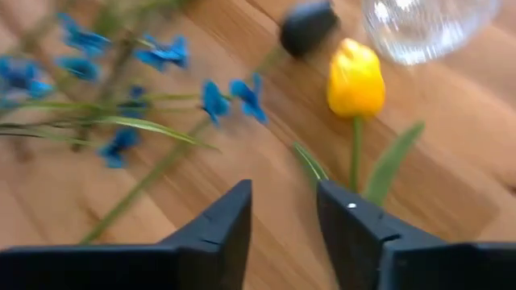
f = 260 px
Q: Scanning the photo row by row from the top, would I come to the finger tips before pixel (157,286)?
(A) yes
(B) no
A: (A)
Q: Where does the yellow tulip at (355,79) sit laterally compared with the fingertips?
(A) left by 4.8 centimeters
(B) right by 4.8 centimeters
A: (B)
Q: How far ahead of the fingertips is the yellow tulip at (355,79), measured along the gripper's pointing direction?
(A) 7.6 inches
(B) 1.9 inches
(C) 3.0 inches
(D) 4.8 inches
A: (C)
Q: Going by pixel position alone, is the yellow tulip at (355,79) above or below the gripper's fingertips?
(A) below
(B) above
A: (B)
